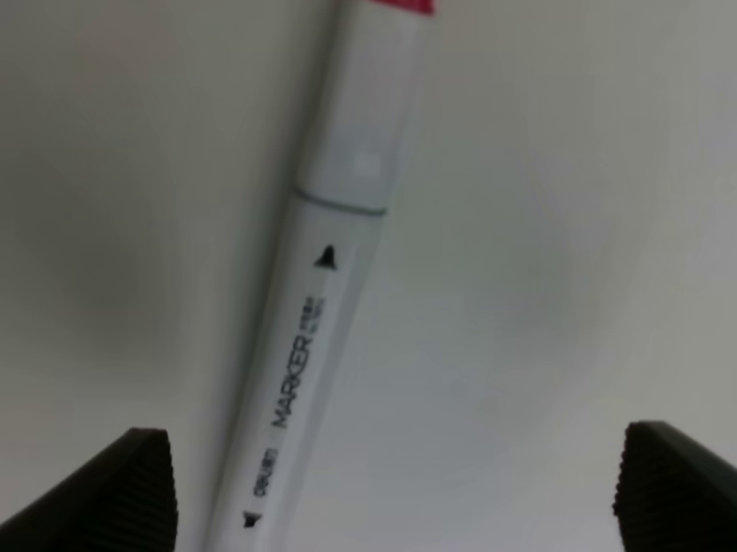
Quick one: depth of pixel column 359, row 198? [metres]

Around 0.107 m

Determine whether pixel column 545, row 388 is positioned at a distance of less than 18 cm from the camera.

Yes

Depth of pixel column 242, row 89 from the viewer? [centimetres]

Around 10.9 cm

